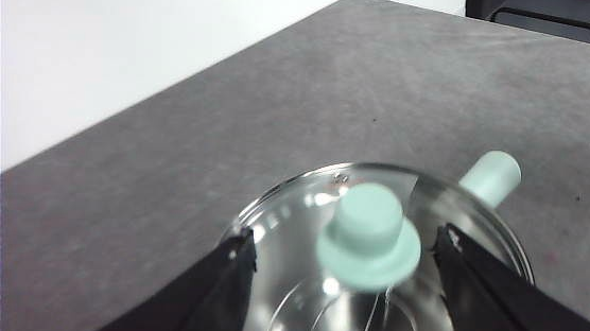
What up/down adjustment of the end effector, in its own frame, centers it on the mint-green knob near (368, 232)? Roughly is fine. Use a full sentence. The TCP, moving up or down in the gripper frame to center on the mint-green knob near (368, 232), needs to go 2 inches down.
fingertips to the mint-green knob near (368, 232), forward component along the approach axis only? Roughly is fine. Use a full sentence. Along the gripper's pointing direction, the mint-green knob near (368, 232) lies ahead of the fingertips by 3 inches.
